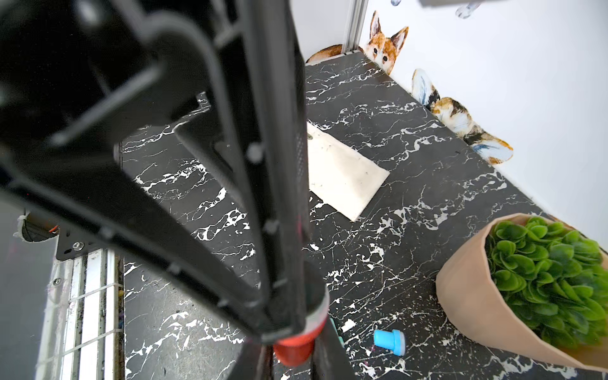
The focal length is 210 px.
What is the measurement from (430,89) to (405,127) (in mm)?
140

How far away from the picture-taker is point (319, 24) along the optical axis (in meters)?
0.634

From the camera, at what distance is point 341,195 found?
15.59 inches

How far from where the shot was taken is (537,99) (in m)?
0.372

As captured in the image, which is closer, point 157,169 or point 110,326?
point 110,326

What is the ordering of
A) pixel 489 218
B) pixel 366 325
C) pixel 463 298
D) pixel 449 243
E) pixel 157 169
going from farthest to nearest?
pixel 157 169 → pixel 489 218 → pixel 449 243 → pixel 366 325 → pixel 463 298

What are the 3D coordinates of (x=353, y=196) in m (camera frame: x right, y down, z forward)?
(0.107, 0.007, 0.393)

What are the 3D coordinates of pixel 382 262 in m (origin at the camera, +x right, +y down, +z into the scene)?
(0.140, 0.104, 0.339)

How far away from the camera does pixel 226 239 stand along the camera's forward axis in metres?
0.359

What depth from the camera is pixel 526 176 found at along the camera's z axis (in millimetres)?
419

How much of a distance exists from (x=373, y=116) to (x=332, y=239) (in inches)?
12.64

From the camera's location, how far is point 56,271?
0.330 m

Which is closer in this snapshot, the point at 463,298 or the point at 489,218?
the point at 463,298

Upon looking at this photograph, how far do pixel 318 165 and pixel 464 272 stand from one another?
273mm

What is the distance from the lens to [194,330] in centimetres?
29.3

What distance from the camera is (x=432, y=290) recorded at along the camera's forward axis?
0.318 metres

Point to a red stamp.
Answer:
[293,354]

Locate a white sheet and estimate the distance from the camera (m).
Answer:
(342, 171), 0.421 m

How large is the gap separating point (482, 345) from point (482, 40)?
49.5 centimetres
